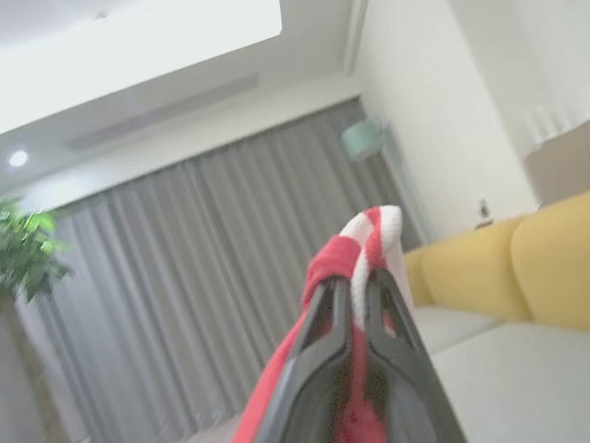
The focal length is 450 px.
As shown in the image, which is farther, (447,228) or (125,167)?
(125,167)

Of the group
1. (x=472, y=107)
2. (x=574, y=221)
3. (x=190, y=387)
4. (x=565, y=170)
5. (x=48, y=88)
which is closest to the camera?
(x=574, y=221)

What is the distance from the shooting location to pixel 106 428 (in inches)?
138.91

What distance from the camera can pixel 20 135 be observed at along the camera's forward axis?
331.3 cm

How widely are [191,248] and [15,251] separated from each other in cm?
119.2

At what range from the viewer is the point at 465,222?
8.445 ft

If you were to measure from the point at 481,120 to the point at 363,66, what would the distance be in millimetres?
1686

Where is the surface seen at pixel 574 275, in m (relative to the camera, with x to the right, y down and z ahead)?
(0.771, 0.148, 1.131)

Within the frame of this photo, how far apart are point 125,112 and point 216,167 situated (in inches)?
30.39

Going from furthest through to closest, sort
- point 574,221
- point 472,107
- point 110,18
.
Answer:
point 110,18
point 472,107
point 574,221

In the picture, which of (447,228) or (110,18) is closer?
(110,18)

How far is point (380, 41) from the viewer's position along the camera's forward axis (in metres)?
2.880

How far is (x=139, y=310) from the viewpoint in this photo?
3.676 meters

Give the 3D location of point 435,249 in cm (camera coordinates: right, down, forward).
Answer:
(78.3, 15.4, 239.8)

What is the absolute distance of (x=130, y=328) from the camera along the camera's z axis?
11.998 feet

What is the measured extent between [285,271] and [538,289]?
250.0cm

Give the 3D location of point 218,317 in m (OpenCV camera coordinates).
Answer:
(-0.604, 0.771, 3.653)

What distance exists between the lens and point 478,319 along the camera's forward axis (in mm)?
1667

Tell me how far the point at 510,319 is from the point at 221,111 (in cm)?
295.5

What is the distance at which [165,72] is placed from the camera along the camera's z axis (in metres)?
3.123

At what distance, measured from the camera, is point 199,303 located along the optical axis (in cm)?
367.5

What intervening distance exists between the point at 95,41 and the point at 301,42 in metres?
1.351
